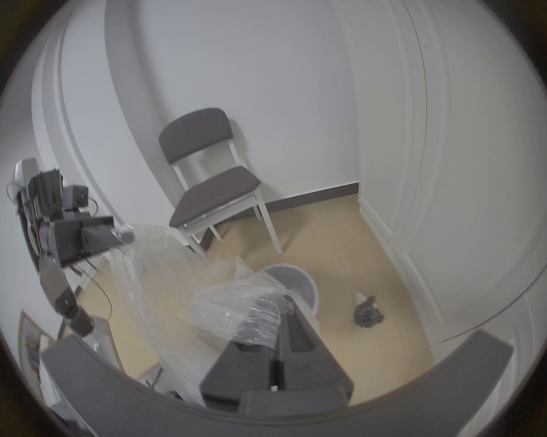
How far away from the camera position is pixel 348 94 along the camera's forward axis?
619 mm

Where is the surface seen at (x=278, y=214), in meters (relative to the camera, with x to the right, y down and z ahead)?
(0.043, -0.040, 1.092)

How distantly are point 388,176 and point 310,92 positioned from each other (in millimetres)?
600

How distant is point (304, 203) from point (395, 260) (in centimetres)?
70.8

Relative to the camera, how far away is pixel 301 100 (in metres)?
0.66

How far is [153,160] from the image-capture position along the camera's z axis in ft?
2.09

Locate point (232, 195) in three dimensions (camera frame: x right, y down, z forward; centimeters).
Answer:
(-14.7, -8.6, 51.6)

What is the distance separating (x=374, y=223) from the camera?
0.68 meters

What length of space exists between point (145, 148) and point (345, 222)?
3.984 feet

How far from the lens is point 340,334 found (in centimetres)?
42.3

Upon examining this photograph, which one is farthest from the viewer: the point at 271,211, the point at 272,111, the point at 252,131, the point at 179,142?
the point at 271,211

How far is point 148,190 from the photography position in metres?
0.69

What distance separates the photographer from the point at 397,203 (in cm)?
44.3

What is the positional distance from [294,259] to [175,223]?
573mm

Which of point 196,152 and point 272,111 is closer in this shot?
point 272,111

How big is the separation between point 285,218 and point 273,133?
0.56 m

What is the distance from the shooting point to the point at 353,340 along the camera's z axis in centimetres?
38.8

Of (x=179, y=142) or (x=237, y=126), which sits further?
(x=237, y=126)

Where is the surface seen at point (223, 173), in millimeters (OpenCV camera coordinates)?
(-266, -245, 749)

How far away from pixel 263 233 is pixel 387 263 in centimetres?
73.6

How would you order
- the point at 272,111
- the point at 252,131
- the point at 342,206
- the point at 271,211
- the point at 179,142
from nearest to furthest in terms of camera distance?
the point at 179,142 < the point at 272,111 < the point at 252,131 < the point at 342,206 < the point at 271,211

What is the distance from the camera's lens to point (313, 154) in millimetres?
862

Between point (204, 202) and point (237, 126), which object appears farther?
point (237, 126)
